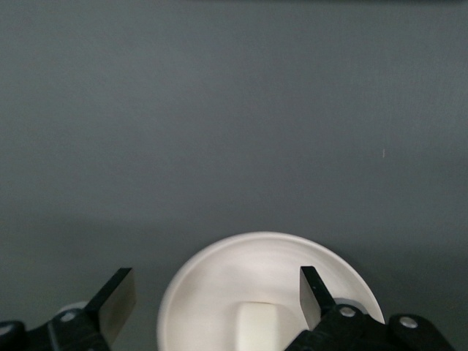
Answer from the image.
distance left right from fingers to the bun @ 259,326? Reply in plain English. For the bun @ 259,326: 3.2 cm right.
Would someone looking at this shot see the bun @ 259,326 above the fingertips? No.
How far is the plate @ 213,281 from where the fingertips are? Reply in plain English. Estimated at 10.2 cm.
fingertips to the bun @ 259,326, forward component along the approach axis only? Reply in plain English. Around 9.4 cm forward.
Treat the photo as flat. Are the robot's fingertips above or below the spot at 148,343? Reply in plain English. The robot's fingertips appear above the spot at 148,343 in the photo.
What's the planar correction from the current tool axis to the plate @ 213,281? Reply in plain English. Move the gripper 1.1 cm left and 4.0 cm down.
